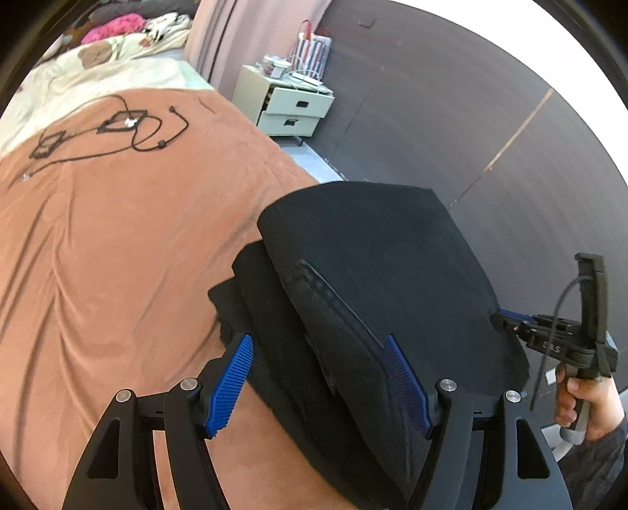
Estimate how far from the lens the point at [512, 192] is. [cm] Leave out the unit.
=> 70.8
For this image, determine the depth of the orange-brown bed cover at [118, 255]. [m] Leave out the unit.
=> 0.223
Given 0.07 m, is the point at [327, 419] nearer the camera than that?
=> No
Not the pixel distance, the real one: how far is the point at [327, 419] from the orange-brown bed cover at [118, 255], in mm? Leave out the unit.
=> 284
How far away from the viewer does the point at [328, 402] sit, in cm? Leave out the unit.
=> 15.7
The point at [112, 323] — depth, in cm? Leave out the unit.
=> 18.3
